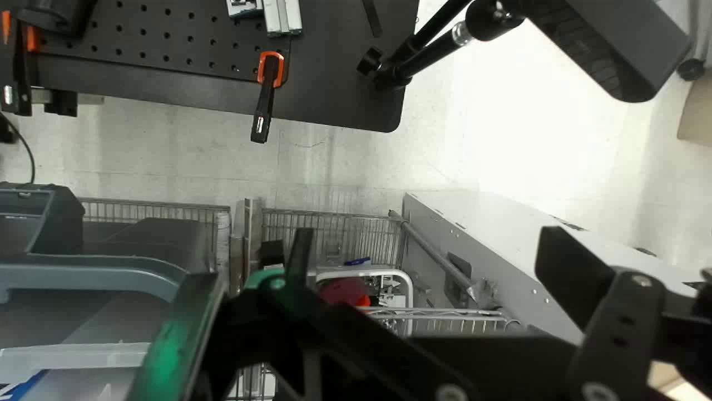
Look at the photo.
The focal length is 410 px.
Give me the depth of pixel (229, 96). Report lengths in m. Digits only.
0.5

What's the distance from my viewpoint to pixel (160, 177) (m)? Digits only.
1.3

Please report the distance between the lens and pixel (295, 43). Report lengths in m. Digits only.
0.5

